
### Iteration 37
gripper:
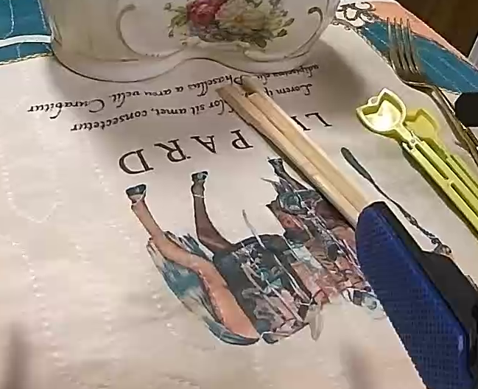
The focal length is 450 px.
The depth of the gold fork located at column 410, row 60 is 11.8 in.
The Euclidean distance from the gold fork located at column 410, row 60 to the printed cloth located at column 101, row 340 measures 10.7 in.
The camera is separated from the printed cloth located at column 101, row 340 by 5.4 in.
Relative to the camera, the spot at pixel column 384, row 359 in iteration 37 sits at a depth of 5.9 in.

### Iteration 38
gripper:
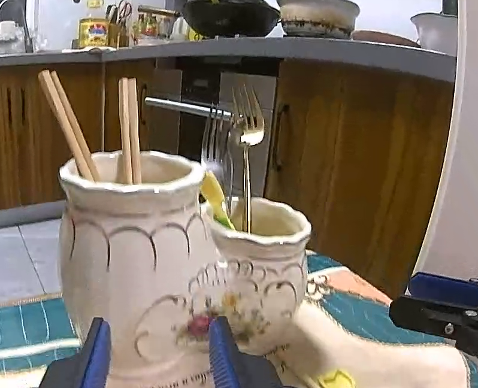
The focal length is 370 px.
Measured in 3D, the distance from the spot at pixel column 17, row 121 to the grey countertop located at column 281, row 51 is 47.1 in.
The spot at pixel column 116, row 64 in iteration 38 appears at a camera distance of 56.1 in.

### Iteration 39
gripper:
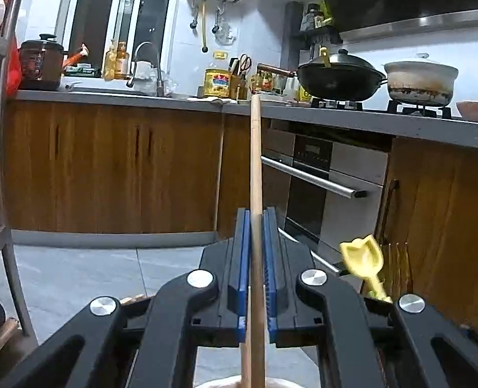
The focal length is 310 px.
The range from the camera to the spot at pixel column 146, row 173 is 58.7 in.
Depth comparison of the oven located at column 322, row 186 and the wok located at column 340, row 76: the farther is the wok.
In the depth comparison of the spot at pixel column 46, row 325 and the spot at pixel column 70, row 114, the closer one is the spot at pixel column 46, row 325.
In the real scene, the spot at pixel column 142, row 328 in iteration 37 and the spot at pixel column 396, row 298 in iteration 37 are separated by 3.2 in, point to point.
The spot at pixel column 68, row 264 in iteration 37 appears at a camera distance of 5.9 in.
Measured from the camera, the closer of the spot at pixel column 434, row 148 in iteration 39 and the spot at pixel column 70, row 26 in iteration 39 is the spot at pixel column 434, row 148 in iteration 39.
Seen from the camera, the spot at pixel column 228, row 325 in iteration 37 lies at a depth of 5.9 in.
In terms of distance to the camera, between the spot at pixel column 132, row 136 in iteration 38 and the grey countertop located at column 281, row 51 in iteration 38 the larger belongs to the grey countertop located at column 281, row 51 in iteration 38.
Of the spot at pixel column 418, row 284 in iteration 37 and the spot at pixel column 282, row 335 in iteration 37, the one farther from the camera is the spot at pixel column 282, row 335 in iteration 37.
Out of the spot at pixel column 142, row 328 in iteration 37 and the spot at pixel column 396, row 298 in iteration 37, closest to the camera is the spot at pixel column 396, row 298 in iteration 37.
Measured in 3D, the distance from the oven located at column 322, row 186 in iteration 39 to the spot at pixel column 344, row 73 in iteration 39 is 19.8 in.
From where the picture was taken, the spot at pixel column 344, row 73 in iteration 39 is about 40.1 in away.
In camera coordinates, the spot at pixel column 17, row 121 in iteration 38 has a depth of 53.1 in.
